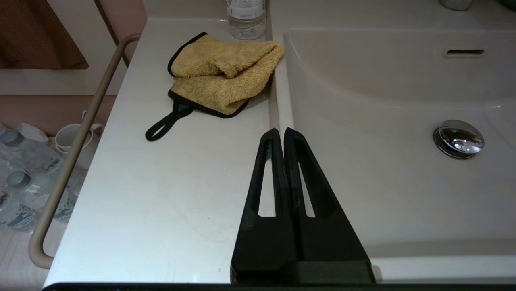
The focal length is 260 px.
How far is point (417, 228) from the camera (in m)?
0.318
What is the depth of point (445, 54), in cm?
41.9
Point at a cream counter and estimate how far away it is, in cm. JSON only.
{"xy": [161, 182], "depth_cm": 29.2}
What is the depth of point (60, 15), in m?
0.508
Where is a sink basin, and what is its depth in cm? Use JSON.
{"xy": [383, 121], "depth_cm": 43.2}
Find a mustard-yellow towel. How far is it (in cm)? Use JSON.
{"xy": [226, 74], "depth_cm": 32.4}
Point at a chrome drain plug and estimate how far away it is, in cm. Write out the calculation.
Pixel: (459, 137)
Opposite edges: (442, 123), (474, 155)
Apparent size = √((474 - 442)² + (155 - 123)²) = 45 px
Real size ≈ 6.6 cm
Depth = focal length · real size / apparent size = 260 · 6.6 / 45 = 38.1 cm
